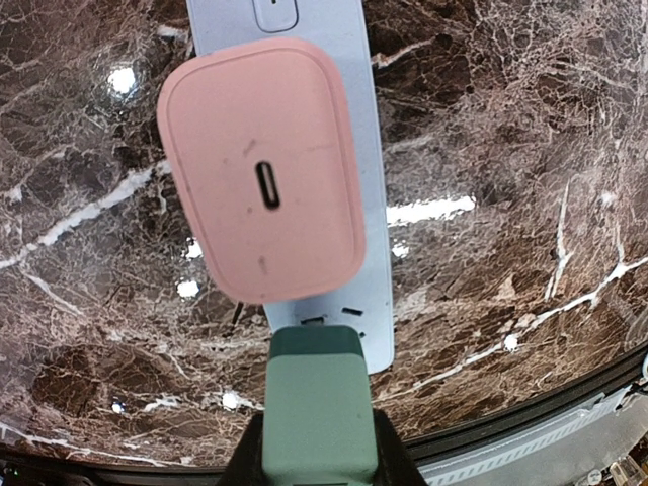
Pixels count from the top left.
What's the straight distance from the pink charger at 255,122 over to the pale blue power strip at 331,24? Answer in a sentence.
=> The pink charger at 255,122 and the pale blue power strip at 331,24 sit about 4.9 cm from each other.
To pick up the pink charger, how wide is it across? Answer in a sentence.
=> The true width of the pink charger is 2.7 cm.
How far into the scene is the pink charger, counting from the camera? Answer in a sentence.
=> The scene depth at the pink charger is 4.6 cm.
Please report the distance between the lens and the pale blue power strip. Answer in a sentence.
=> The z-distance from the camera to the pale blue power strip is 7.5 cm.
